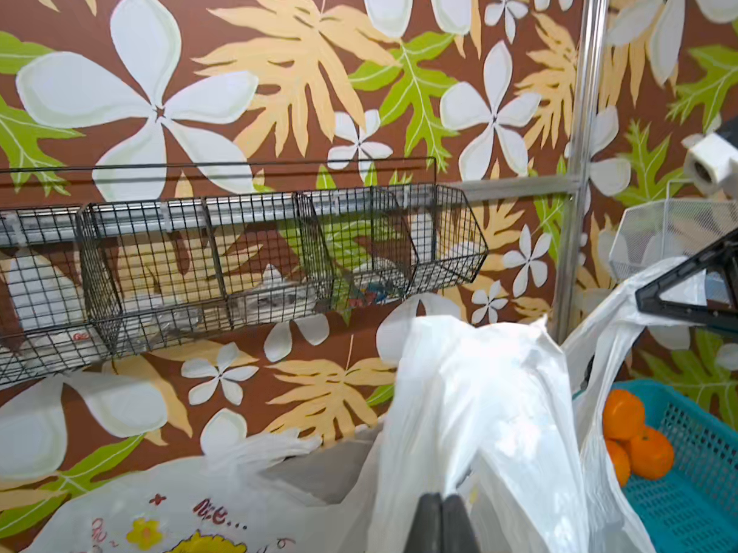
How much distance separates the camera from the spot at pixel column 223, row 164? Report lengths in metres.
0.537 m.

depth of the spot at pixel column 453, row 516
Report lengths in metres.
0.081 m.

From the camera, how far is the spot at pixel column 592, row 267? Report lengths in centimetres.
82.1 cm.

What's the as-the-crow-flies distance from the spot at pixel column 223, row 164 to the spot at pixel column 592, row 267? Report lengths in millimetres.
724 mm.

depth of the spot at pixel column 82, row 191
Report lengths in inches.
20.4 in.

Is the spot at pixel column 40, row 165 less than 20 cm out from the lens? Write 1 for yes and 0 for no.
0

